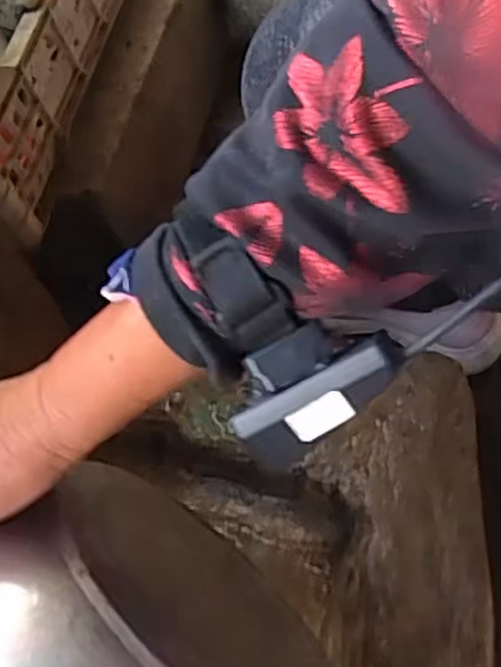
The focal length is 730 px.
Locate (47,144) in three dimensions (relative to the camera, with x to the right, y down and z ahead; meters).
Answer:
(-0.187, -0.176, 0.652)

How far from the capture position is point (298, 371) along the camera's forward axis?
0.966ft

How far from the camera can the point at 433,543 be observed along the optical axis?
1.837 feet

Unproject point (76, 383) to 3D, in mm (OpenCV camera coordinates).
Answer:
(-71, 17, 312)

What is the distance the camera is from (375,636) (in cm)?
54.7

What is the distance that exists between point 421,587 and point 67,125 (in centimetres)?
47.9

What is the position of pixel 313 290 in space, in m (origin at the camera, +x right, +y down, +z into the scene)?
(0.024, -0.018, 0.276)

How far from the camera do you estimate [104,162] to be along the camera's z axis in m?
0.672

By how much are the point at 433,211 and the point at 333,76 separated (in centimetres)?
6.2

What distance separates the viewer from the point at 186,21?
2.553ft

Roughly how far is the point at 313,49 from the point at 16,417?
0.636 ft

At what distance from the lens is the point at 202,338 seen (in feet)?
0.960

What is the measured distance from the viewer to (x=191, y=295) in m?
0.283

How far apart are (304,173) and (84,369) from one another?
0.408 ft

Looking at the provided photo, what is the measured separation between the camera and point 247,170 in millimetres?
270

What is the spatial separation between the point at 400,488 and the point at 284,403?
296 millimetres

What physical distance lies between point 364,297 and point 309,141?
66 millimetres

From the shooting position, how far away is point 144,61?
0.721 meters
